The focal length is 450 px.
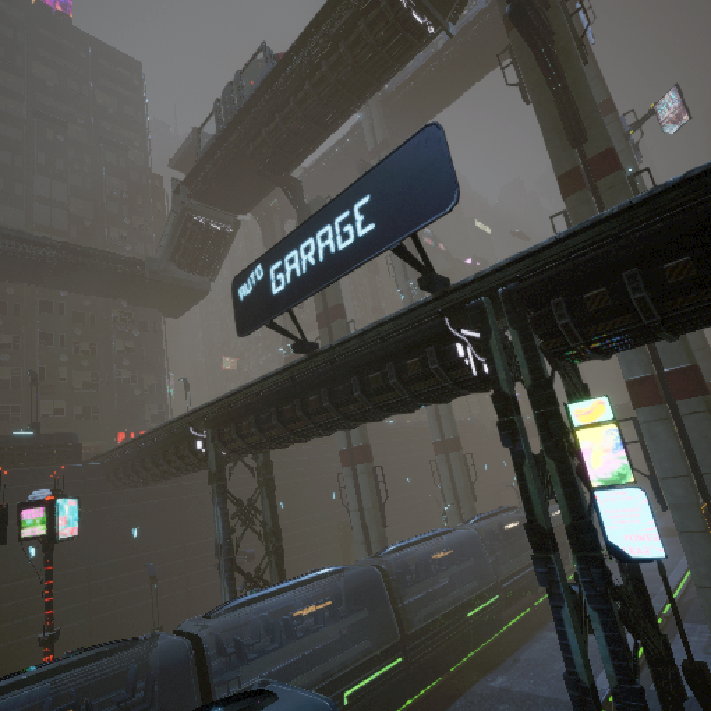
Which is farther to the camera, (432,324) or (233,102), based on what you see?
(233,102)

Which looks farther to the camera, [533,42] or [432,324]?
[533,42]

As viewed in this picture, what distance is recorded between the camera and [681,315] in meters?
8.99

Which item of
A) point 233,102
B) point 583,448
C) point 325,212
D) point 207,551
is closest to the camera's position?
point 583,448

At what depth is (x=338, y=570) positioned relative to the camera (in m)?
17.2

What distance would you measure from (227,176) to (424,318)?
2332 centimetres

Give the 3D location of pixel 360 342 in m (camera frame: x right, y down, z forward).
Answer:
(0.09, -0.36, 13.23)

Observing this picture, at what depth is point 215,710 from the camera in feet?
21.0

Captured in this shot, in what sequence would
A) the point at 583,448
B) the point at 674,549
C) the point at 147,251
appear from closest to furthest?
the point at 583,448 → the point at 674,549 → the point at 147,251

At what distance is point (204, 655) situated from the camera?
1192 centimetres

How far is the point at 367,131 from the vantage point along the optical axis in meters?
42.7

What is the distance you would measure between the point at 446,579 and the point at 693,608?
52.1ft

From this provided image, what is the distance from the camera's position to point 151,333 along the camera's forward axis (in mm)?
44300

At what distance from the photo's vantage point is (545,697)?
17640mm

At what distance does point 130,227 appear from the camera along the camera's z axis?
44.7 metres

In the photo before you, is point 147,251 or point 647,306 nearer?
point 647,306

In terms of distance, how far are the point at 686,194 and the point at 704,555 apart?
13.3 meters

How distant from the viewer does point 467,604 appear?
68.6 feet

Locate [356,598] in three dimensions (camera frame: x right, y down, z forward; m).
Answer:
(-0.02, 9.58, 17.19)

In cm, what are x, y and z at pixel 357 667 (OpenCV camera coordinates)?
(3, 1088, 1516)

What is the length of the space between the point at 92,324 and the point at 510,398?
41349mm

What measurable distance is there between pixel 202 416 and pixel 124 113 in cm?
4789

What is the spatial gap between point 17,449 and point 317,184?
3980cm
